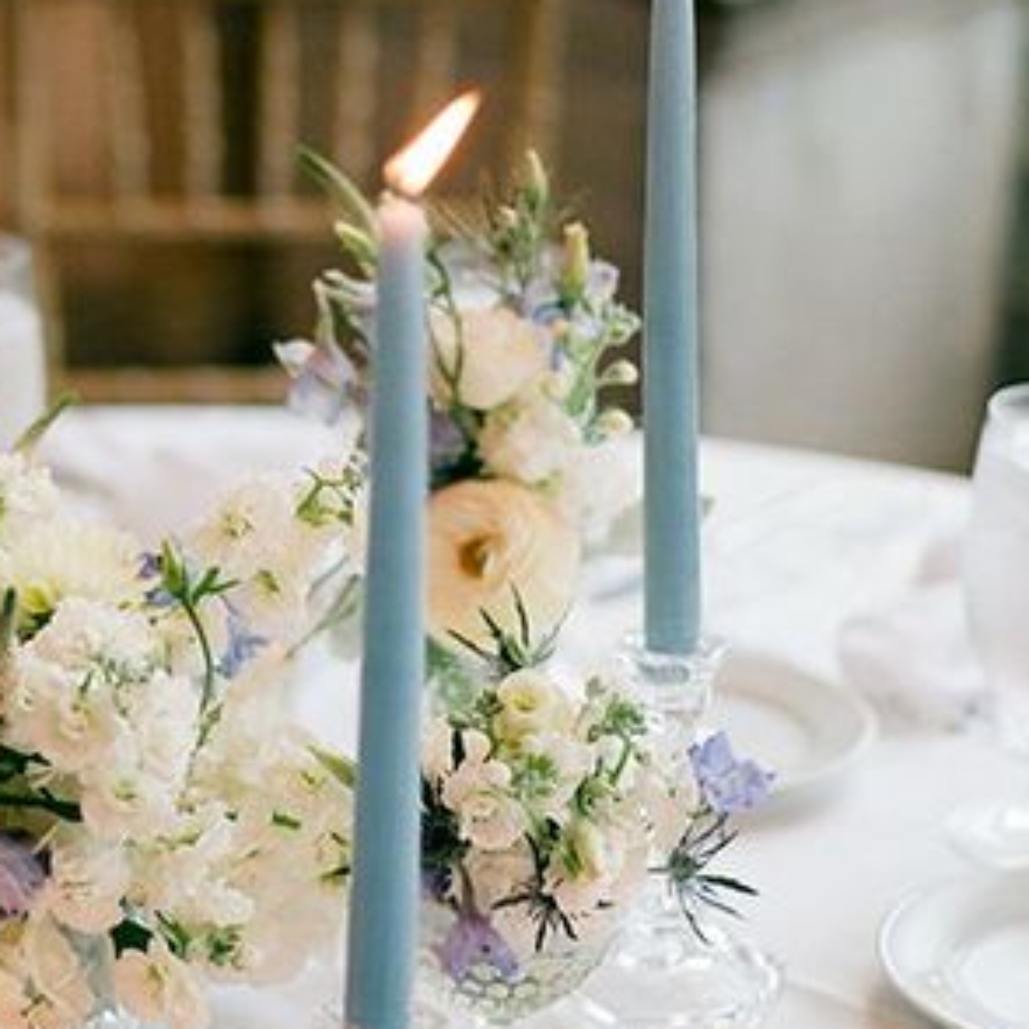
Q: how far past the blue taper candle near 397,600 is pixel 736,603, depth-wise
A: About 70 cm.
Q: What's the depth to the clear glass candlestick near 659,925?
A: About 179 cm.
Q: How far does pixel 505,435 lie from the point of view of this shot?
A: About 171 cm.
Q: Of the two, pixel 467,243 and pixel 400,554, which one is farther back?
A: Pixel 467,243.
